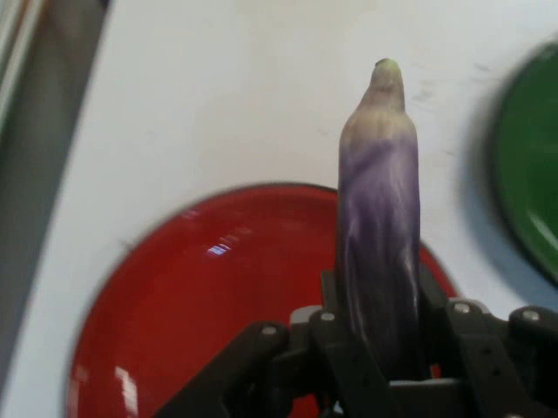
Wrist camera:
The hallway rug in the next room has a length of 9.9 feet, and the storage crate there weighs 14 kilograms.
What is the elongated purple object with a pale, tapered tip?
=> The elongated purple object is an eggplant.
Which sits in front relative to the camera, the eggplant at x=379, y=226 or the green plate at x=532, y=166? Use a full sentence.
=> Comparing how far the eggplant at x=379, y=226 and the green plate at x=532, y=166 are from the camera, the nearer is the eggplant.
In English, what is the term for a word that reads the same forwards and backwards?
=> Such a word is called a palindrome.
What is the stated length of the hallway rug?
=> The stated length of the hallway rug is 9.9 feet.
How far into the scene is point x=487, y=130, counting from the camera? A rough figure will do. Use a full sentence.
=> Seen from the camera, point x=487, y=130 lies at a depth of 40 cm.
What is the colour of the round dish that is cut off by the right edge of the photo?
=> The dish at the right edge is green.
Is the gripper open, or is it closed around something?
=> The gripper is closed around an object.
